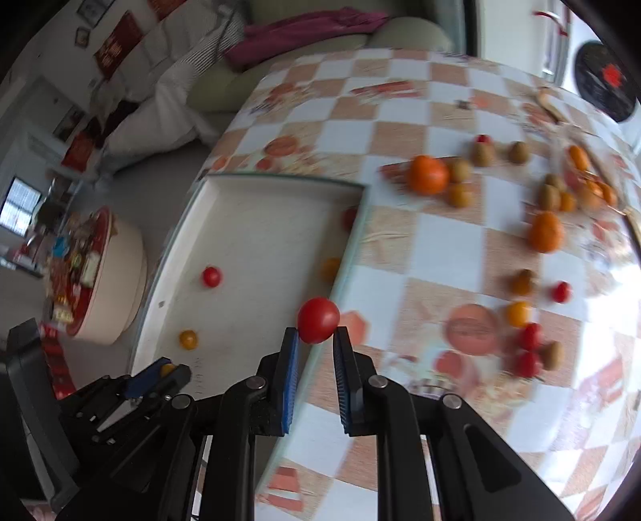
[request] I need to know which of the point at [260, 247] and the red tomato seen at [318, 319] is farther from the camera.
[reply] point at [260, 247]
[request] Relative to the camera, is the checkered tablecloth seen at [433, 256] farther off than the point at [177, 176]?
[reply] No
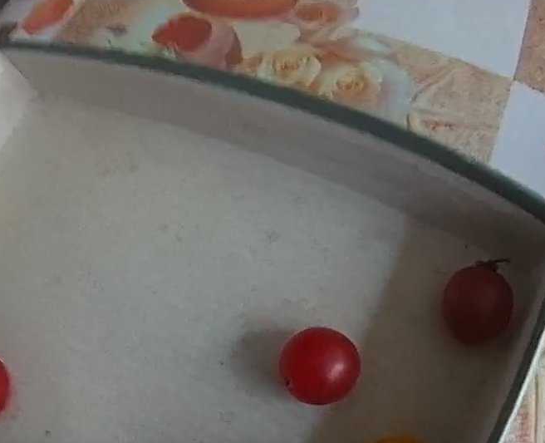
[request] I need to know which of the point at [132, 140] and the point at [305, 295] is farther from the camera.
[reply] point at [132, 140]
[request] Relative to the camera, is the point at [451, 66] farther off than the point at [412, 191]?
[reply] Yes
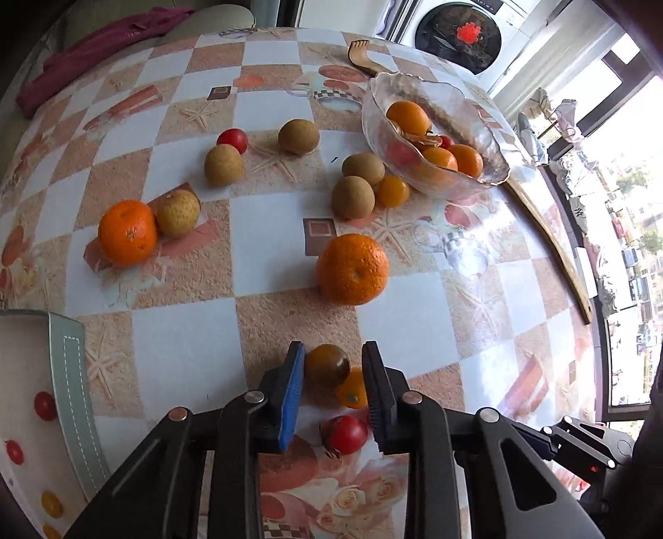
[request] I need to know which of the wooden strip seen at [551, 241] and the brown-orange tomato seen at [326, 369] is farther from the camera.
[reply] wooden strip
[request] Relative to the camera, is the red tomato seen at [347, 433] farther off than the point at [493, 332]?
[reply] No
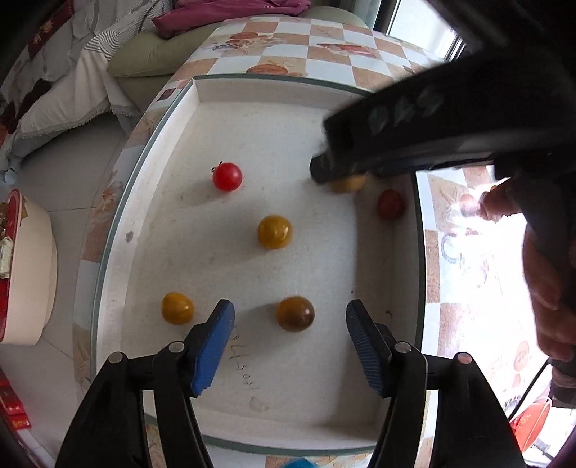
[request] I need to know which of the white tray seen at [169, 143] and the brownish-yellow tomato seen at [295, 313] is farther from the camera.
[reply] white tray
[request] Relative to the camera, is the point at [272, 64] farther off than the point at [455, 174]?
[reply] Yes
